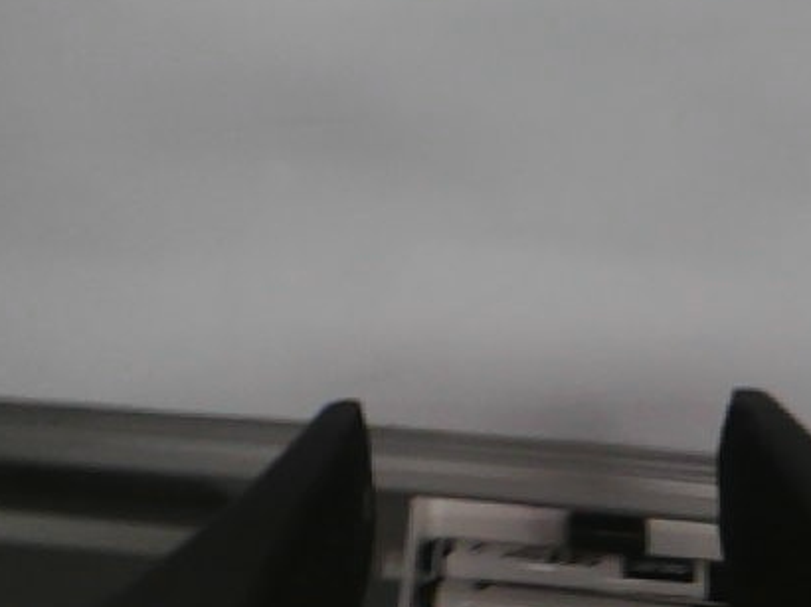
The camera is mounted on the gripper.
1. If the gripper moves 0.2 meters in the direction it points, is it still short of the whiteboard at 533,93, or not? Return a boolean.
False
